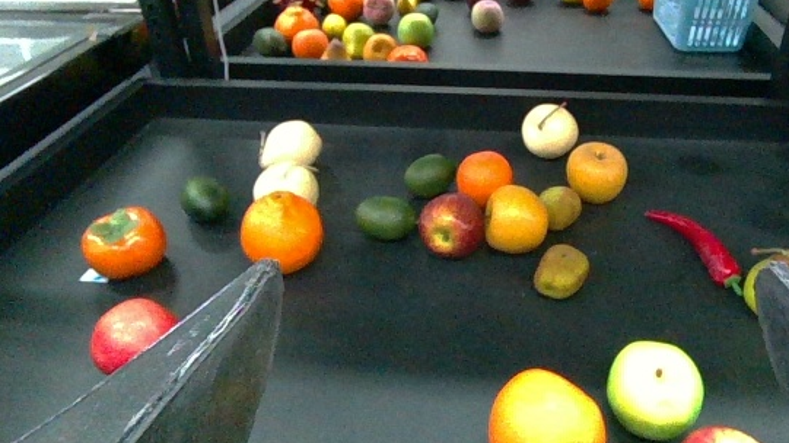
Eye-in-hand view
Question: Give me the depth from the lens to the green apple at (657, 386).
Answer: 50.2 cm

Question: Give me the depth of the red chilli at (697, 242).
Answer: 73.7 cm

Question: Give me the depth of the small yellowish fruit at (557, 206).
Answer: 77.8 cm

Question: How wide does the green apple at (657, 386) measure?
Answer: 8.4 cm

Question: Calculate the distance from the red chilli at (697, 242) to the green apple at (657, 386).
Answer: 28.2 cm

